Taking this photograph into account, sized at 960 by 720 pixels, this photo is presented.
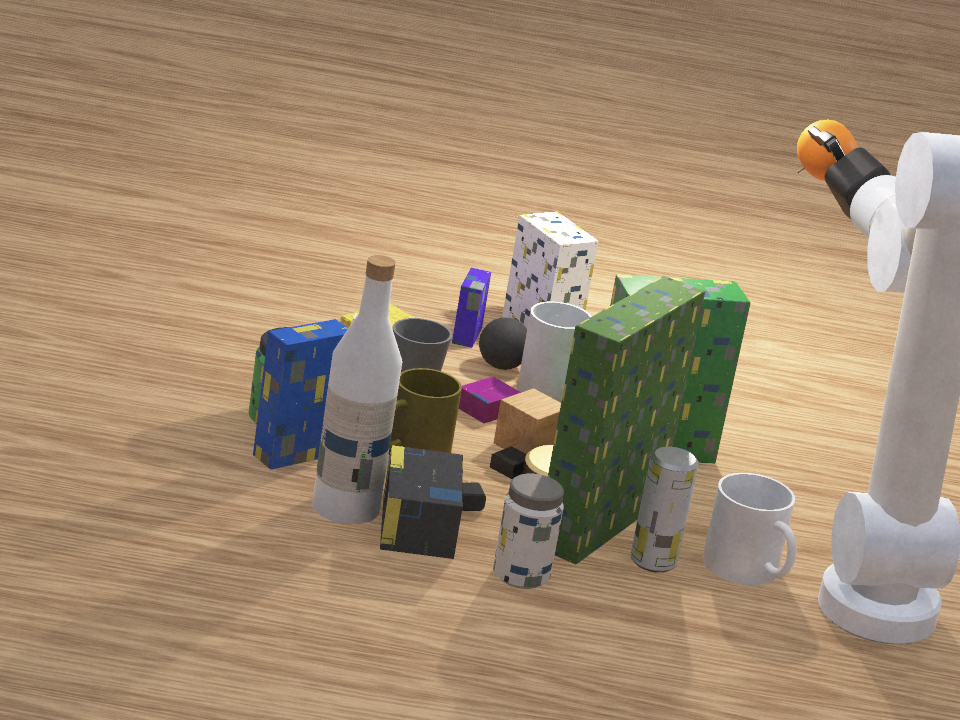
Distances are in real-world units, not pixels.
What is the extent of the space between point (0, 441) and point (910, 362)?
1009mm

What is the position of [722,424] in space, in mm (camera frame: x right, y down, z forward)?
(292, 78, 2865)

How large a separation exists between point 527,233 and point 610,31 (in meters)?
1.416

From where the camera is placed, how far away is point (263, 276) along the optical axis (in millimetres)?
3188

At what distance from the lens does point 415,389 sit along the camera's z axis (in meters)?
2.800

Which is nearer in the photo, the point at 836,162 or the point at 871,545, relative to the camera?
the point at 871,545

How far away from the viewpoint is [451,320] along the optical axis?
10.338 ft

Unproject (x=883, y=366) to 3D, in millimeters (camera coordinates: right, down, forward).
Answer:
(548, 9, 3230)

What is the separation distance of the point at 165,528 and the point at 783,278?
4.055ft

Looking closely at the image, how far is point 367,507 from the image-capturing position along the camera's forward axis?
2619 mm

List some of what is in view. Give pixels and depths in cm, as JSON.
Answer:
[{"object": "jar", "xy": [529, 531], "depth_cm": 251.3}]

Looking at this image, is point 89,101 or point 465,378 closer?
point 465,378

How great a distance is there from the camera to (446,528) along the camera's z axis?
2.567m

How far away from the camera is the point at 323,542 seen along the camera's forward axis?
8.447ft

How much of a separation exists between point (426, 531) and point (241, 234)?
86.4cm

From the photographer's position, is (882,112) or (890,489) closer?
(890,489)

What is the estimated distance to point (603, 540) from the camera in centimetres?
265.8

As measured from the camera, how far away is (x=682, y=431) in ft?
9.378
